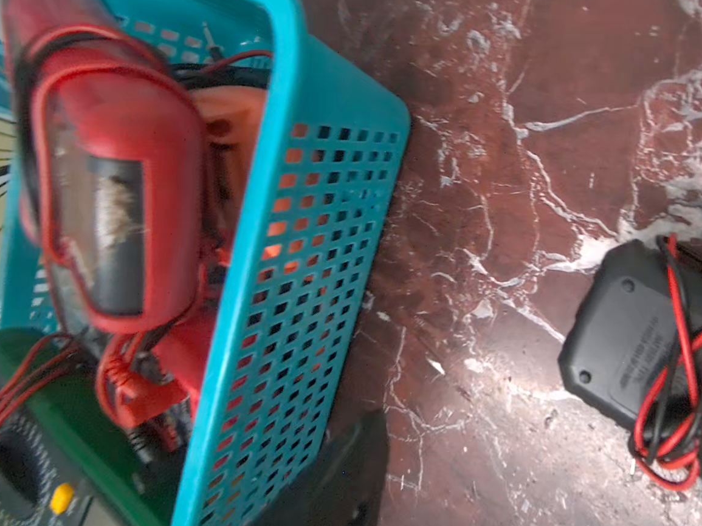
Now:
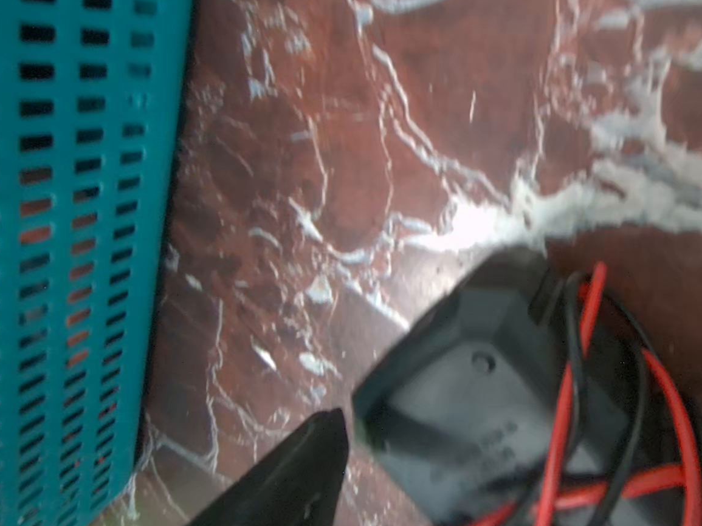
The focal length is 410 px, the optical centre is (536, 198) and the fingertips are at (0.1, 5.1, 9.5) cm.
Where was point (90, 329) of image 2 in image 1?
[325, 347]
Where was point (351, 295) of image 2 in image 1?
[506, 310]
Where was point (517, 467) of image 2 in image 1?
[666, 346]
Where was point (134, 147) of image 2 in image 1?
[370, 221]
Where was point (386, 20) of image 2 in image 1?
[536, 136]
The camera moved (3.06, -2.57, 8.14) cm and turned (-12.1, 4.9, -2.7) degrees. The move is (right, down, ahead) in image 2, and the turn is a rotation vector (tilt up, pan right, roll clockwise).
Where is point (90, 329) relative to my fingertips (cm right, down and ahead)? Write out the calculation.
In image 1: (325, 347)
Lens distortion: small
Corrected for the turn = (325, 347) rotated by (12.1, -4.9, 2.7) degrees = (286, 249)
Shift in x = 286 − 90 = 196 px
Pixels from centre = 286 − 536 = -250 px
Depth = (focal length × move right − pixels from centre × move ahead) / shift = (410 × 3.06 − (-250) × 8.14) / 196 = (1254.6 − (-2035)) / 196 = 3289.6 / 196 = 16.8 cm
Right of the camera ≈ -18.3 cm
Down from the camera ≈ 5.0 cm
Offset = (right, down, depth) − fingertips = (-18.3, 5.0, 16.8) − (0.1, 5.1, 9.5) = (-18.4, -0.1, 7.3) cm
Between the fingers? no
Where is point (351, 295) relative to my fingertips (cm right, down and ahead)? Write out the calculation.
In image 1: (506, 310)
Lens distortion: small
Corrected for the turn = (506, 310) rotated by (12.1, -4.9, 2.7) degrees = (469, 219)
Shift in x = 469 − 351 = 118 px
Pixels from centre = 469 − 536 = -67 px
Depth = (focal length × move right − pixels from centre × move ahead) / shift = (410 × 3.06 − (-67) × 8.14) / 118 = (1254.6 − (-545.38)) / 118 = 1799.98 / 118 = 15.3 cm
Right of the camera ≈ -6.9 cm
Down from the camera ≈ 3.4 cm
Offset = (right, down, depth) − fingertips = (-6.9, 3.4, 15.3) − (0.1, 5.1, 9.5) = (-7.0, -1.7, 5.8) cm
Between the fingers? no
